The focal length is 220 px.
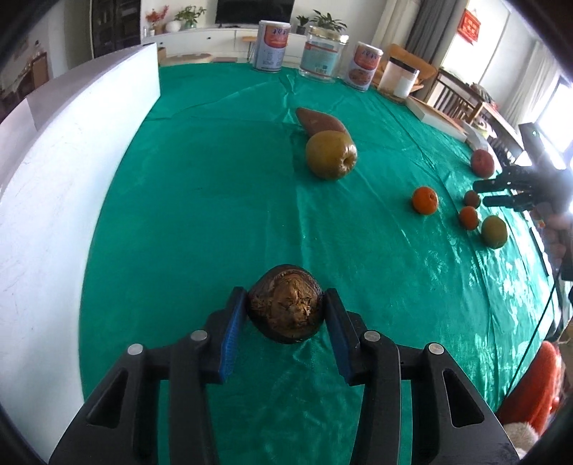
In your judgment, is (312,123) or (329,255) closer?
(329,255)

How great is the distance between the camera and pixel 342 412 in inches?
4.11

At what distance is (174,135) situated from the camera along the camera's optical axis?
0.21 meters

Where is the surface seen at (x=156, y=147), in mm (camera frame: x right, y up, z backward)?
(-136, 95, -194)

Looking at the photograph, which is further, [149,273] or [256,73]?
[256,73]

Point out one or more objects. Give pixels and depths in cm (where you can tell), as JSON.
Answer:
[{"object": "glass jar", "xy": [323, 54]}, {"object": "white board", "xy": [47, 200]}, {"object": "shiny green tablecloth", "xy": [222, 200], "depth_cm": 17.2}]

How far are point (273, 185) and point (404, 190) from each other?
155 mm

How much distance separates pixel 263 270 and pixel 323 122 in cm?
17.0

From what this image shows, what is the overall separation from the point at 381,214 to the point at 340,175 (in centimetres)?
5.6

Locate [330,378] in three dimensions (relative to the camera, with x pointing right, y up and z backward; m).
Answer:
(0.029, -0.089, -0.117)

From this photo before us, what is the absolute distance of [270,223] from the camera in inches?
6.65

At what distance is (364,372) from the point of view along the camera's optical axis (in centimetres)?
6.1

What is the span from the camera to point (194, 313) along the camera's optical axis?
0.12 metres

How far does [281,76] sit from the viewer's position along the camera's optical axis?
360 mm

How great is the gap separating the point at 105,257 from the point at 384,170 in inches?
11.71

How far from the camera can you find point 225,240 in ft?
0.51

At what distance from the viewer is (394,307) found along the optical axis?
150 mm

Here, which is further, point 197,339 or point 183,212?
point 183,212
